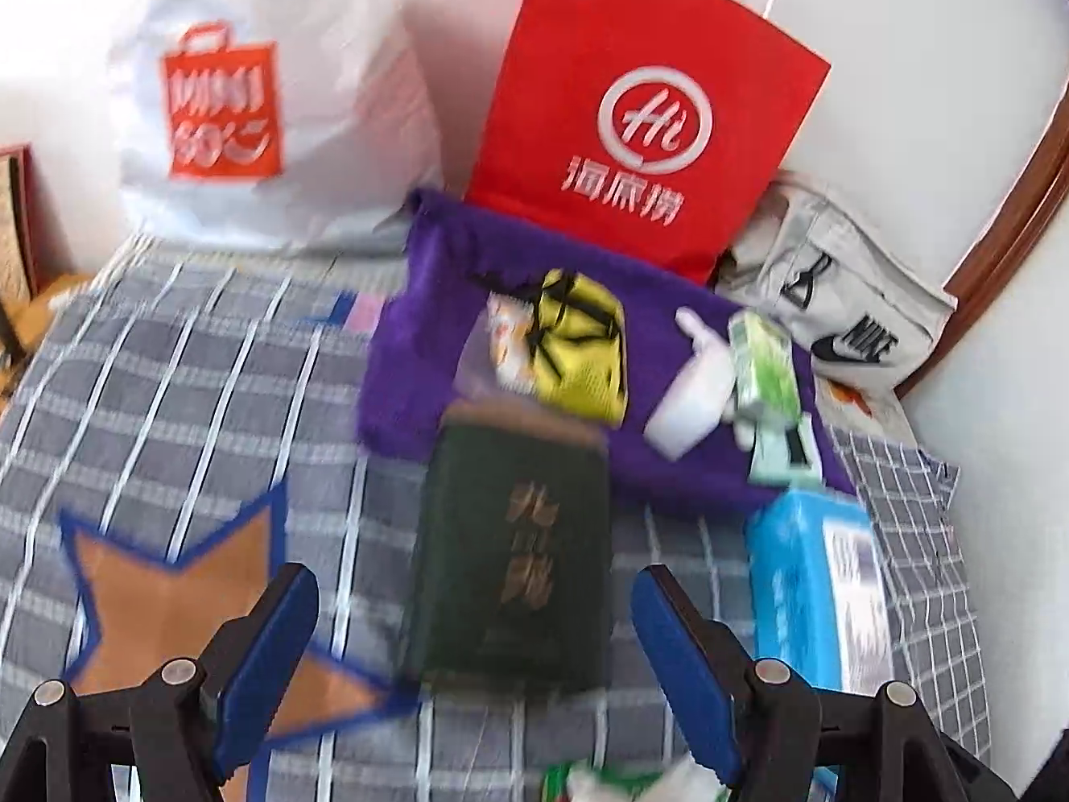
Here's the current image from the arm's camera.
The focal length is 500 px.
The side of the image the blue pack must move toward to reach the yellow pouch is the left.
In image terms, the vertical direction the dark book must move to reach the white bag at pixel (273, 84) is up.
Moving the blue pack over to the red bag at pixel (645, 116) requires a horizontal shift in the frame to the left.
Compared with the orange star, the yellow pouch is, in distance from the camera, farther.
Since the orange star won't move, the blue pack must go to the left in the image to meet it.
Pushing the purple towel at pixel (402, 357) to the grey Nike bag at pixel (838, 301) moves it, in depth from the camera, farther
